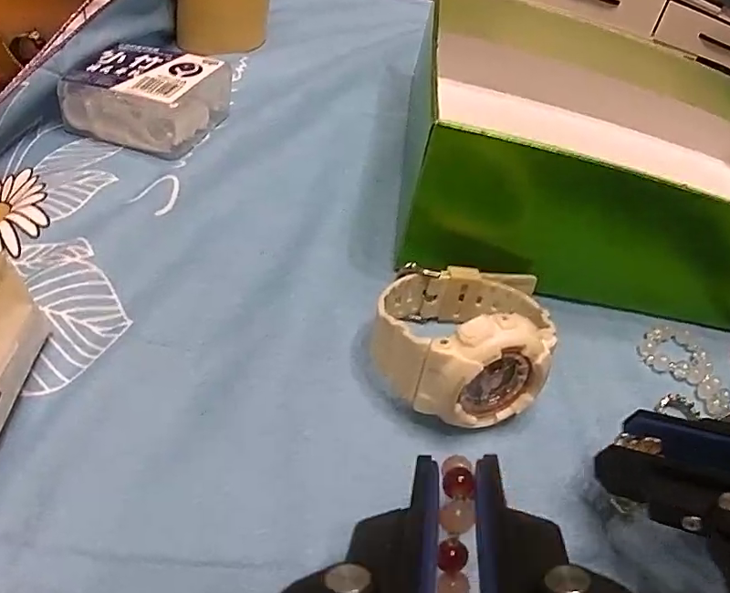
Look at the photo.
Seen from the camera, the spot at (218,206) lies at a depth of 10 inches.
The distance between the lens and the spot at (679,97) is 14 inches.
The extra depth of the spot at (517,87) over the spot at (458,275) is 6 inches.
The distance from the camera to the spot at (407,31) is 17 inches.
The z-distance from the camera to the spot at (95,521) is 6 inches.
The estimated depth of the spot at (368,456) from the camera is 7 inches.
